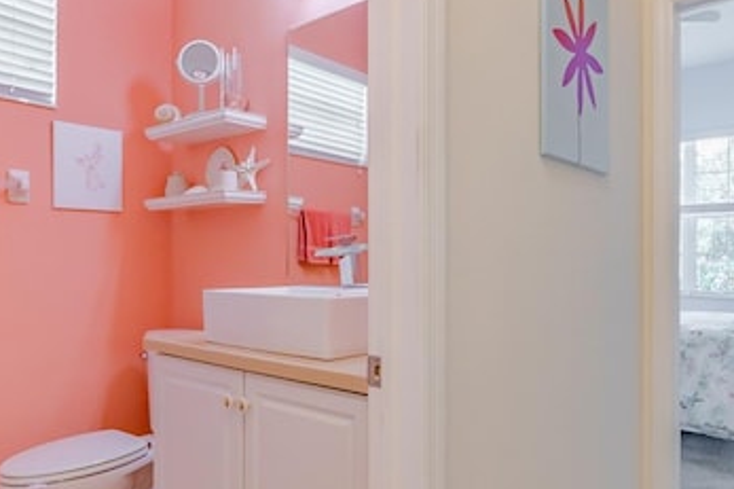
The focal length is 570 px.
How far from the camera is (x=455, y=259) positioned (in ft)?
3.48

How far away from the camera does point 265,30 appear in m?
2.47

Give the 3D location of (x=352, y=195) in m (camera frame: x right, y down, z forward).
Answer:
(-0.05, -0.17, 2.08)

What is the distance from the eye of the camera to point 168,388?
1722 millimetres

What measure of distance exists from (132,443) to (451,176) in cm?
169

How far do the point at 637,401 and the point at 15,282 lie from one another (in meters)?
2.36

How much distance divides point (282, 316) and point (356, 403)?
341 mm

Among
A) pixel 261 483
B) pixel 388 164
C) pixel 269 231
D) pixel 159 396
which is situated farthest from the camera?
pixel 269 231

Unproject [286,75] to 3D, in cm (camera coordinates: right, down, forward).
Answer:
(-31, -68, 236)

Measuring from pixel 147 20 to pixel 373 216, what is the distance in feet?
7.35

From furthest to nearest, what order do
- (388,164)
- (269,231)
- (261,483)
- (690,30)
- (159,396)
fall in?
(690,30)
(269,231)
(159,396)
(261,483)
(388,164)

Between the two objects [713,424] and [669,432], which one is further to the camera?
[713,424]

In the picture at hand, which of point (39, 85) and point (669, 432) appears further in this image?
point (39, 85)

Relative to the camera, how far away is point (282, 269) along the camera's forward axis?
2.32 m

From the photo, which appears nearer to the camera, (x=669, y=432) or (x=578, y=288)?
(x=578, y=288)

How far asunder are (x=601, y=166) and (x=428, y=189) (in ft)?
2.67

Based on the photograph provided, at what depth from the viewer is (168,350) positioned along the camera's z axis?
5.59 feet

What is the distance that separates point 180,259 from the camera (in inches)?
109

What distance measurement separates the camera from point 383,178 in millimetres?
1050

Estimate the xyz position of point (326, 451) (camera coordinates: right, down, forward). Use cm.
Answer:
(-8, 45, 124)

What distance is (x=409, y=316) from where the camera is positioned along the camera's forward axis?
1.01 meters

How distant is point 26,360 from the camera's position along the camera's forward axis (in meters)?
2.34

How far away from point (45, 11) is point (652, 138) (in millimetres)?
2416
